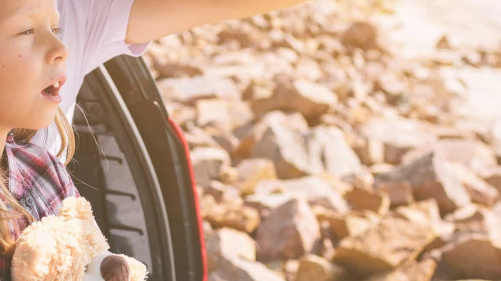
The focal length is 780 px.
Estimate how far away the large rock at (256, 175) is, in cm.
472.7
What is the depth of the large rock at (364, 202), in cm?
432.0
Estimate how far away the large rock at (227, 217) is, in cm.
407.0
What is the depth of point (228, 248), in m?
3.72
